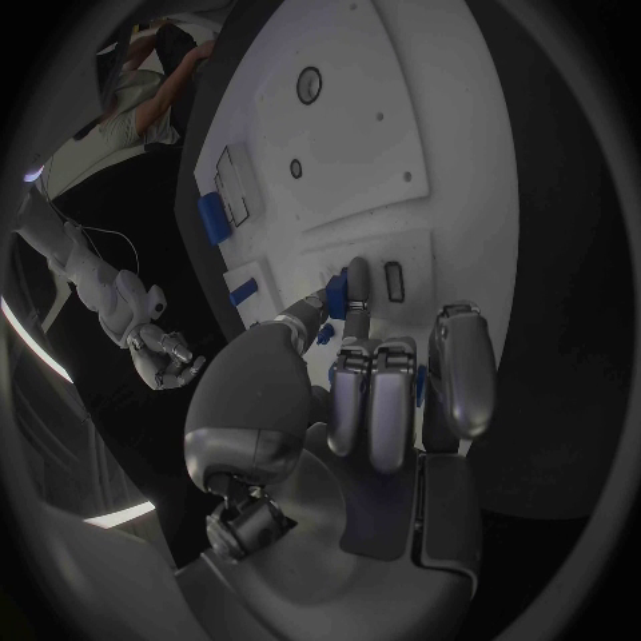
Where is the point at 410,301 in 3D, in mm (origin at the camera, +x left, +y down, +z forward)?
(-59, -11, 115)

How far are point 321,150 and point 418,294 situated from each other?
0.332 feet

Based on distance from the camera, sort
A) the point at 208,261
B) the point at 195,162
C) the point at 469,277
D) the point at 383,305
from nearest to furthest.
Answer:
the point at 469,277 → the point at 383,305 → the point at 195,162 → the point at 208,261

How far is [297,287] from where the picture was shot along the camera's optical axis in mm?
200

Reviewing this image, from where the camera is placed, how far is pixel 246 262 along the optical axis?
0.817ft

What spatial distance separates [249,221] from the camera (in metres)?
0.18

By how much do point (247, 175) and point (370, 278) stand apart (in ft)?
0.49

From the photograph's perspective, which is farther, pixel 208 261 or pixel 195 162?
pixel 208 261

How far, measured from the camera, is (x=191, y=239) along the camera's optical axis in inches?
16.10

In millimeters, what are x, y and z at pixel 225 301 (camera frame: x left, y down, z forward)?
(244, -42, 414)

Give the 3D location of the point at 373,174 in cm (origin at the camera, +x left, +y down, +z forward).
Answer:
(-2.9, -7.0, 9.2)

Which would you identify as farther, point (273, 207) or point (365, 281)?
point (273, 207)

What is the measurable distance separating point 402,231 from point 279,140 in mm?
111

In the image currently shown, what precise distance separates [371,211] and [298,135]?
0.233 ft

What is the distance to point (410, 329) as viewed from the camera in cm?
13.2

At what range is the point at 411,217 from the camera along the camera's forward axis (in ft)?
0.32

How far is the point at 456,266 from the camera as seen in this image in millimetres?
92

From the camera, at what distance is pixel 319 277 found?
0.524ft

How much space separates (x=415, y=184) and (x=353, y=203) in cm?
4.2

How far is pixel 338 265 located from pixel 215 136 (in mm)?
224

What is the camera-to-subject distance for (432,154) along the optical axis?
0.07m

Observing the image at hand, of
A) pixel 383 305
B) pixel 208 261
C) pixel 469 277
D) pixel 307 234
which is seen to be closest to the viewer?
pixel 469 277
